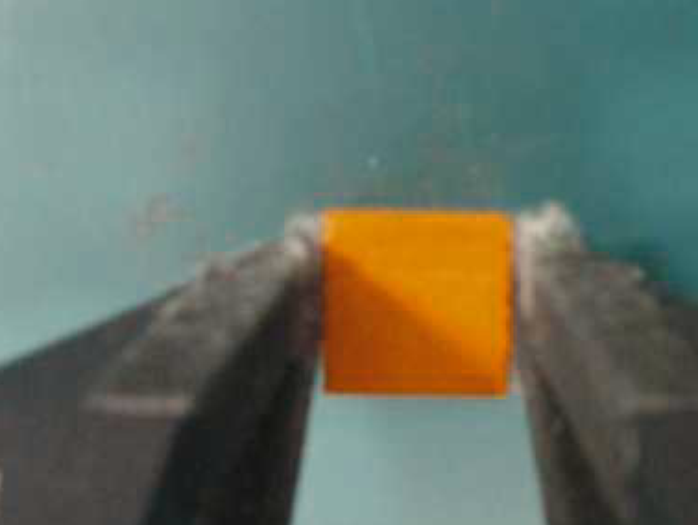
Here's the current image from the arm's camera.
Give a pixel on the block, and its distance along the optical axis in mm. 416,302, 153 millimeters
